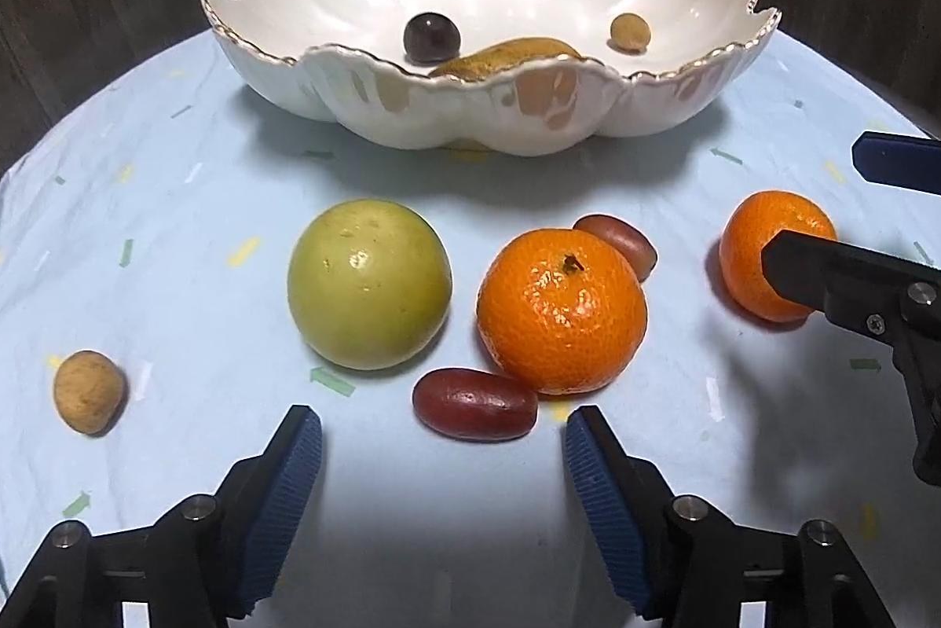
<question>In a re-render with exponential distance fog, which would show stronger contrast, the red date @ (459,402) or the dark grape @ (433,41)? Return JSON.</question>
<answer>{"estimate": "the red date"}</answer>
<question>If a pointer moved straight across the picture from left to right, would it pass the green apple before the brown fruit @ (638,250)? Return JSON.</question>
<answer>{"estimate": "yes"}</answer>
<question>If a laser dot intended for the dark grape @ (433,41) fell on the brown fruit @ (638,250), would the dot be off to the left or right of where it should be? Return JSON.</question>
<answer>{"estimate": "right"}</answer>
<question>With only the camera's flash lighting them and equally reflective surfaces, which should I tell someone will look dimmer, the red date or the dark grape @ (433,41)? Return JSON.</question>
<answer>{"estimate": "the dark grape"}</answer>
